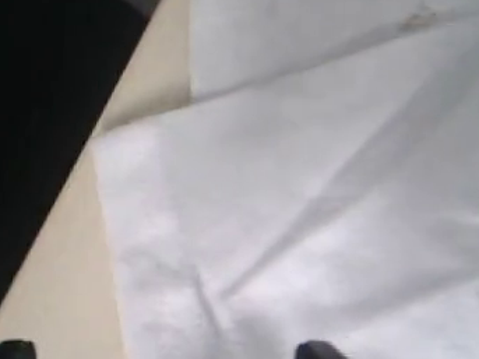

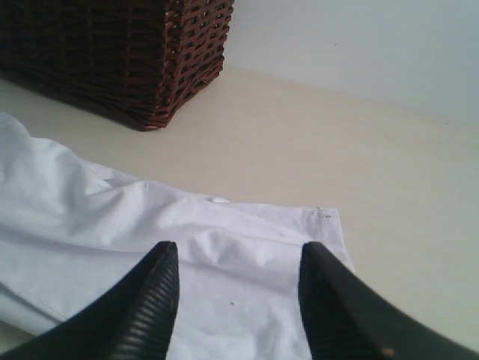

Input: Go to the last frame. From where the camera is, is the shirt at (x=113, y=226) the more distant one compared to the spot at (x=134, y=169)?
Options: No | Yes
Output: No
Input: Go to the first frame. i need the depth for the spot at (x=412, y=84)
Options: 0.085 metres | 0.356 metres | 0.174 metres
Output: 0.174 metres
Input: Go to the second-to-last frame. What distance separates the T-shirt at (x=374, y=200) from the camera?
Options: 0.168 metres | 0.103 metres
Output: 0.168 metres
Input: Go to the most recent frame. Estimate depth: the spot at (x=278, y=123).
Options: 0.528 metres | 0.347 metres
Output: 0.528 metres
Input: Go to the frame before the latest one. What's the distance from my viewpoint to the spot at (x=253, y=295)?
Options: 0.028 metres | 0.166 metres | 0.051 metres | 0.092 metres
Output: 0.166 metres
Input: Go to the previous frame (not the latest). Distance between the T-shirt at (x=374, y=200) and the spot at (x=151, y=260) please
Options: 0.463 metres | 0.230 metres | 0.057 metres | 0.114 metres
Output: 0.057 metres
